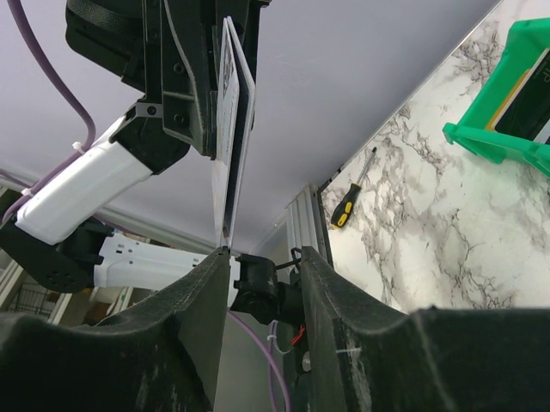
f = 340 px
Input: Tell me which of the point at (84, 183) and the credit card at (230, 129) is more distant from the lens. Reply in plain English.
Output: The point at (84, 183) is the farther one.
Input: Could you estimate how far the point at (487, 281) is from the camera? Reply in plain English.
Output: 13.1 in, roughly.
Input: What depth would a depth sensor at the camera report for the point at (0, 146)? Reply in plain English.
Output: Close to 26.6 in.
